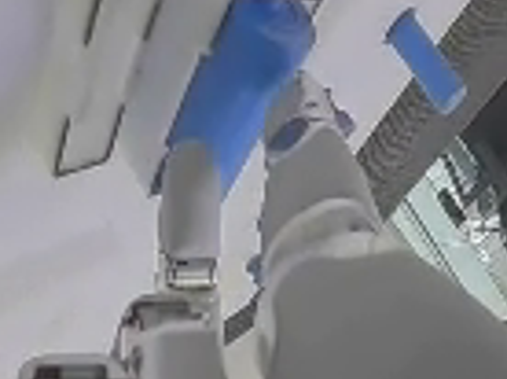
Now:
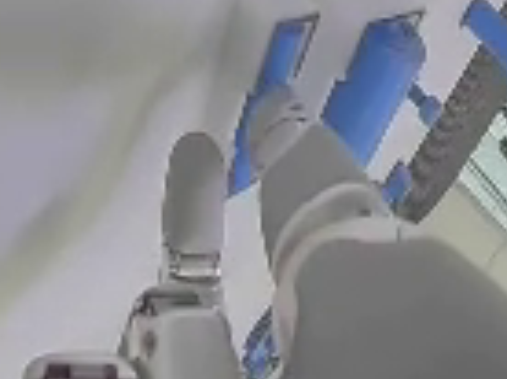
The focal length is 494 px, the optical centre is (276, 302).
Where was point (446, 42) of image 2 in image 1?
[365, 54]
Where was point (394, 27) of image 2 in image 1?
[279, 5]
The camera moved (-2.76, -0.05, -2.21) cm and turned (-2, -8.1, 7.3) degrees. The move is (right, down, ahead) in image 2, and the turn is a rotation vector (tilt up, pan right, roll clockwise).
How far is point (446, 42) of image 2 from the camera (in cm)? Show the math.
Same point in image 1: (365, 54)
Lens distortion: too large to triangulate
Estimated depth: about 25.3 cm
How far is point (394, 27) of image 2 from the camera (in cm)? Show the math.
Same point in image 1: (279, 5)
Lens distortion: too large to triangulate
Estimated depth: about 14.8 cm
